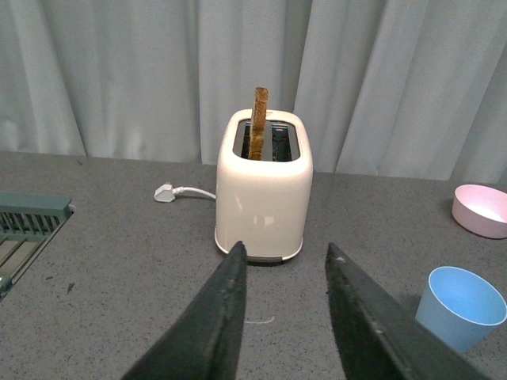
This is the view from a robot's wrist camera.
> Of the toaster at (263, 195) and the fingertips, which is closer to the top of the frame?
the toaster at (263, 195)
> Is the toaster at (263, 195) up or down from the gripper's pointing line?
down
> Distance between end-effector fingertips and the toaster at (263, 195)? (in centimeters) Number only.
29.9
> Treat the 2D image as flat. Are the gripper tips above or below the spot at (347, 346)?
above
